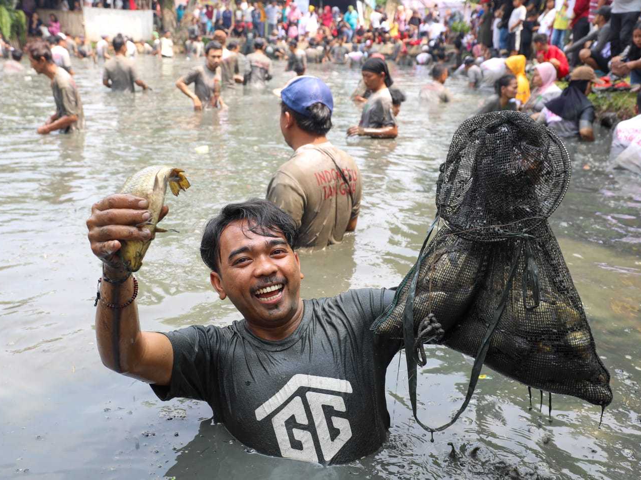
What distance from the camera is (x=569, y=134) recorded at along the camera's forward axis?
10.5 m

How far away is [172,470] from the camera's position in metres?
2.78

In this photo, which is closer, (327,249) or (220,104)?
(327,249)

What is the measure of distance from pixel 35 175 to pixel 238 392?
20.0 ft

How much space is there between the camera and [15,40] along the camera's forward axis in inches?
1065

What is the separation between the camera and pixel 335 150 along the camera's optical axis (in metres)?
4.61

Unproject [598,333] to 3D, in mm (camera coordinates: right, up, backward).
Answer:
(1733, -581, -4003)

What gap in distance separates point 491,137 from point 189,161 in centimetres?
686

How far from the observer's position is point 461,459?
2845 millimetres

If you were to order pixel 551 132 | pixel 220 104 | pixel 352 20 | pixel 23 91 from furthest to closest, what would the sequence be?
pixel 352 20, pixel 23 91, pixel 220 104, pixel 551 132

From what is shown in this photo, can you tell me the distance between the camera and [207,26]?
34.4m

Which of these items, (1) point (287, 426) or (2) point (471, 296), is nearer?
(2) point (471, 296)

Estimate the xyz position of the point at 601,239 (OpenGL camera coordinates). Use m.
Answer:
(2.54, 0.00, -5.81)

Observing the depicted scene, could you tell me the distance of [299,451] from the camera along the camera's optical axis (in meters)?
2.56

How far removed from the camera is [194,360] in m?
2.62

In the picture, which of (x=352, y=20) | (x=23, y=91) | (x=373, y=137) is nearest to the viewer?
(x=373, y=137)

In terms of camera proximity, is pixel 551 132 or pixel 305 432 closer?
pixel 551 132

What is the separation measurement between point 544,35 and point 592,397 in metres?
11.8

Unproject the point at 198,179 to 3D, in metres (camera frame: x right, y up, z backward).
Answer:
(-1.43, 0.71, -7.61)

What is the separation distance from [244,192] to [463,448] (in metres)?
4.65

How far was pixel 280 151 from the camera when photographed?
9.16 m

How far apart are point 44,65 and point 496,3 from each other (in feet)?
52.1

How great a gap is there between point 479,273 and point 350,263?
3074 mm
